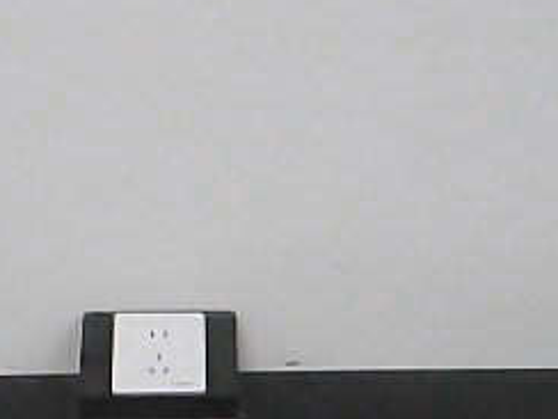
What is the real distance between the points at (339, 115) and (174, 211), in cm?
17.4
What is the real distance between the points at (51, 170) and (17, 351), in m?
0.187
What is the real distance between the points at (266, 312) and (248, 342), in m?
0.036
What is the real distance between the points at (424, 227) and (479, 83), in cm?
14.0
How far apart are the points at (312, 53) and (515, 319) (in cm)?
33.0
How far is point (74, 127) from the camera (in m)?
1.007
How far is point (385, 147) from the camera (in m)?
1.019
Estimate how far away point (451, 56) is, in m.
0.989
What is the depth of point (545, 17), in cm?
98.2
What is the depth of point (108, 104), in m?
0.997
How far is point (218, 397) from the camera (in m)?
1.027
